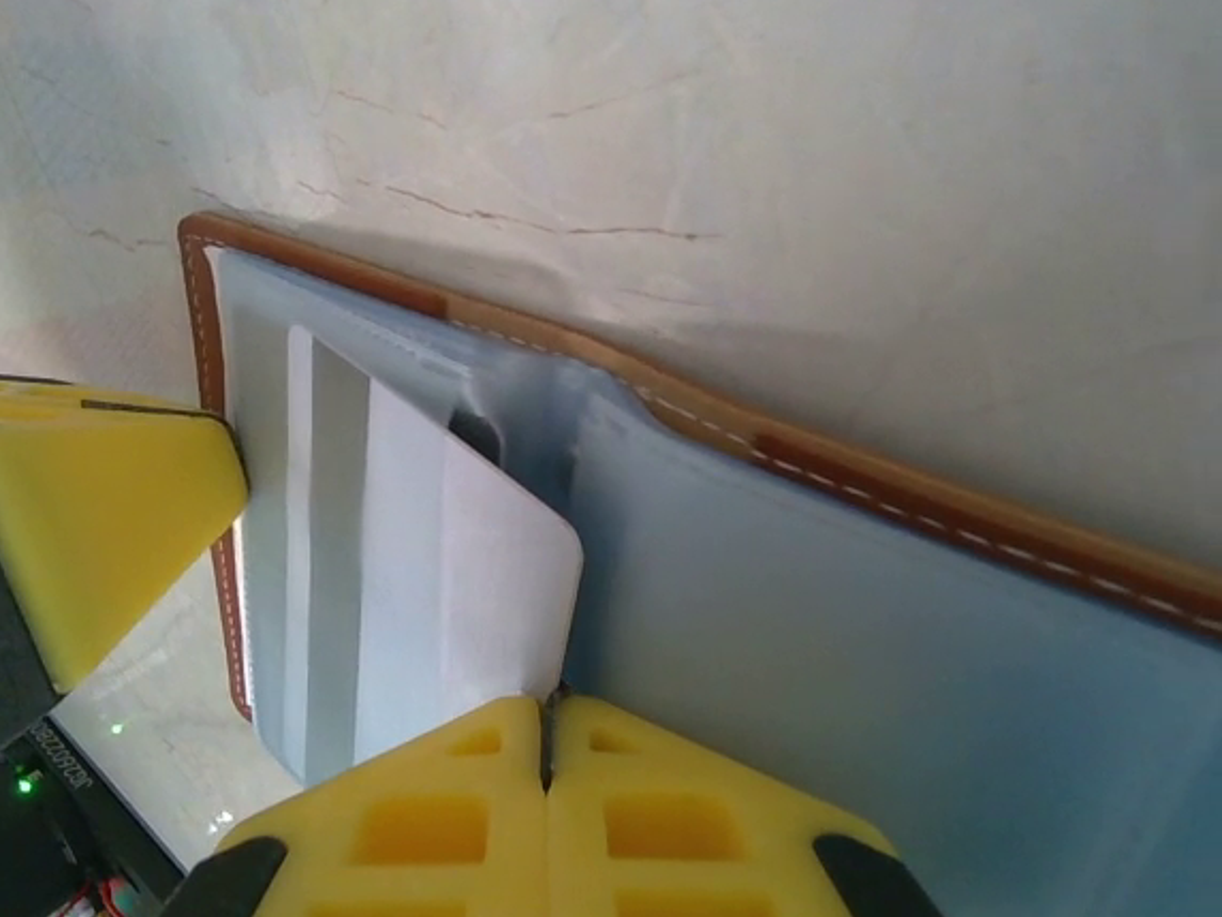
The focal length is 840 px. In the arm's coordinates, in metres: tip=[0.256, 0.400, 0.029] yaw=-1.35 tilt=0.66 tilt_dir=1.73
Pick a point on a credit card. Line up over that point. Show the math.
Credit card: at (417, 554)
Where the gripper would land: (633, 660)
Error right in the image ≈ -0.021 m
Error up in the image ≈ 0.016 m
Image right, in the arm's axes = (cos(yaw), sin(yaw)) = (cos(-1.35), sin(-1.35)) = (0.219, -0.976)
Image up, in the arm's axes = (-sin(yaw), cos(yaw)) = (0.976, 0.219)
Move = error right × image right + error up × image up = -0.021 × (0.219, -0.976) + 0.016 × (0.976, 0.219) = (0.011, 0.024) m
Target = tip + move = (0.256, 0.400) + (0.011, 0.024) = (0.267, 0.424) m
Distance to move = √(0.011² + 0.024²) = 0.026 m
Lined up already (within 0.02 m)? 0.026 ≥ 0.02, so no
